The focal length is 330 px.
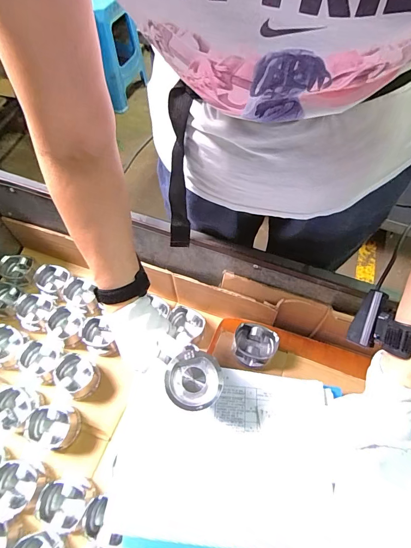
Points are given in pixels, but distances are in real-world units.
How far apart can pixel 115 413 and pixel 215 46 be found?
1.903 ft

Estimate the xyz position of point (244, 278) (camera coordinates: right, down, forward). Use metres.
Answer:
(0.067, 0.007, 0.561)

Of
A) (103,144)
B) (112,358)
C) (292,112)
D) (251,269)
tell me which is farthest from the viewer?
(112,358)

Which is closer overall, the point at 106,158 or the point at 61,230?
the point at 106,158

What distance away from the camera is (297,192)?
354 mm

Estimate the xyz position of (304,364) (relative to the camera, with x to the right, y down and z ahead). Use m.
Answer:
(0.177, 0.161, 0.578)

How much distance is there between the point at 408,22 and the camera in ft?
0.564

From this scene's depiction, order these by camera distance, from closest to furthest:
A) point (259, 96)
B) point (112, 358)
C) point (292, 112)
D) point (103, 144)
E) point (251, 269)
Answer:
point (259, 96) → point (292, 112) → point (103, 144) → point (251, 269) → point (112, 358)

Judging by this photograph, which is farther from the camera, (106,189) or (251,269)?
(251,269)

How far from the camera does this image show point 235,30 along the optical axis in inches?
7.64

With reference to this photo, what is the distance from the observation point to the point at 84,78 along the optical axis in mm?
257

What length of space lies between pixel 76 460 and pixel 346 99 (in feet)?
2.069

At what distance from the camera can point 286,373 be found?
57.6 cm

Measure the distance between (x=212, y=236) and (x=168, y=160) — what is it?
136mm

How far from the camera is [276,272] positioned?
519 mm

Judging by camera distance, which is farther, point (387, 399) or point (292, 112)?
point (387, 399)

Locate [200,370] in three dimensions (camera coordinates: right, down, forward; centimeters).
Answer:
(-0.6, 12.7, 42.5)

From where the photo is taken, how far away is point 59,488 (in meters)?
0.521

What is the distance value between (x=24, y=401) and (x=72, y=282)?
0.246 m

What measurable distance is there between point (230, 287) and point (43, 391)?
39.2 centimetres

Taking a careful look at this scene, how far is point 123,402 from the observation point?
1.964 feet

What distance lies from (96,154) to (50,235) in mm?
422

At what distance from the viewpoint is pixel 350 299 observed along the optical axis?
0.507m
